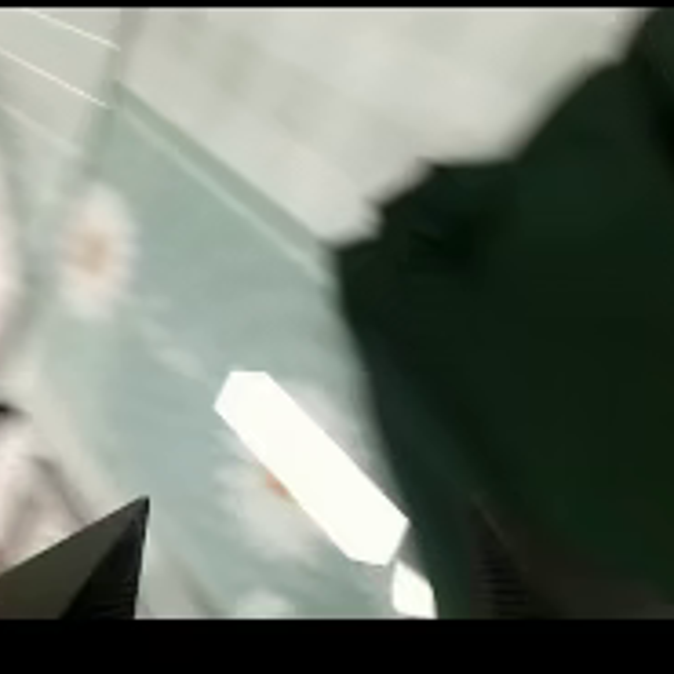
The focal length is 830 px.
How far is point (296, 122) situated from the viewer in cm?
50.4

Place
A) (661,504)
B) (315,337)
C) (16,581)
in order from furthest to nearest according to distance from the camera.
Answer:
(315,337)
(661,504)
(16,581)

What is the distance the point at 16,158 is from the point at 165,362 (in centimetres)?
33.3

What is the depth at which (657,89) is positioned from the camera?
346mm

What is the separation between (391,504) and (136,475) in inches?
10.67

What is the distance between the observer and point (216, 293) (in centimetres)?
57.1

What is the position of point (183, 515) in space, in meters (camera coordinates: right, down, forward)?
(-0.111, 0.130, 0.601)

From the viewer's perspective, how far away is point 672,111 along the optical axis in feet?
1.124

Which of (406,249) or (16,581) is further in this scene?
(406,249)

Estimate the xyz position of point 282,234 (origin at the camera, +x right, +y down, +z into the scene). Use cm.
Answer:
(-3.4, -6.3, 51.7)

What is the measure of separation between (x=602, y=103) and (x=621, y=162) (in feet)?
0.086

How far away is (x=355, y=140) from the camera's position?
467 millimetres

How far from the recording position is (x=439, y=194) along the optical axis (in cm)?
42.5

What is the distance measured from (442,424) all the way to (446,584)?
0.273 ft

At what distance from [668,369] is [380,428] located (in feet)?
0.528

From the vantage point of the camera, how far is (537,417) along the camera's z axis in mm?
390

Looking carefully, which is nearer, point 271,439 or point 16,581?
point 16,581

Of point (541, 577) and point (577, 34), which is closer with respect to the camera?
point (541, 577)

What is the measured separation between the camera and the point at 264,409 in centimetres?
53.5

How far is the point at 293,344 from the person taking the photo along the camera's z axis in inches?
20.12

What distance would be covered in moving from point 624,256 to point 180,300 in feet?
1.117

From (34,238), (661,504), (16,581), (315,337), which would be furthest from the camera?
(34,238)

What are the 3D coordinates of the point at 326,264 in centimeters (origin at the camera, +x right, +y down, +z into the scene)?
(-0.6, -4.2, 48.8)
